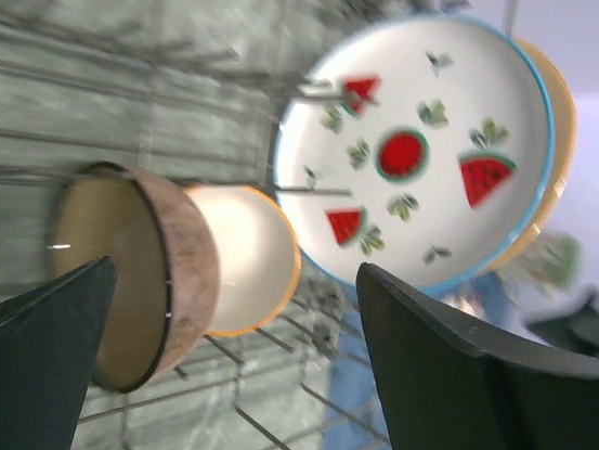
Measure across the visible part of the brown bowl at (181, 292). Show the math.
Real span ~ 12.6 cm
Opposite edges: (94, 164), (176, 364)
Apparent span = sqrt((176 - 94)**2 + (364 - 164)**2) = 216 px
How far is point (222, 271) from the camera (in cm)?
32.6
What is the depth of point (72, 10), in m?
0.294
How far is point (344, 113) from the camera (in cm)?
35.4
